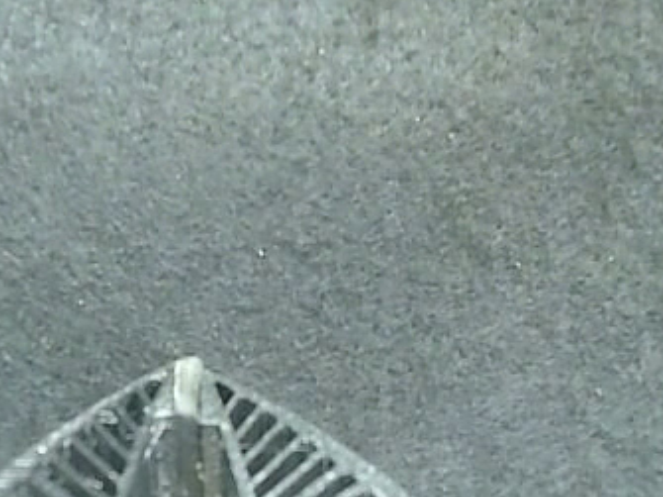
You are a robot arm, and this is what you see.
<question>From the camera, how far is the spot at pixel column 402, row 242? Measure in centimeters. Format: JSON</question>
<answer>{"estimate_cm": 17.7}</answer>
<question>What distance is the spot at pixel column 214, row 50 from the camera at? Measure in centimeters. Format: JSON</question>
<answer>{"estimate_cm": 18.0}</answer>
<question>Find the depth of the spot at pixel column 226, row 125. Measure in centimeters. Format: JSON</question>
<answer>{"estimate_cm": 17.7}</answer>
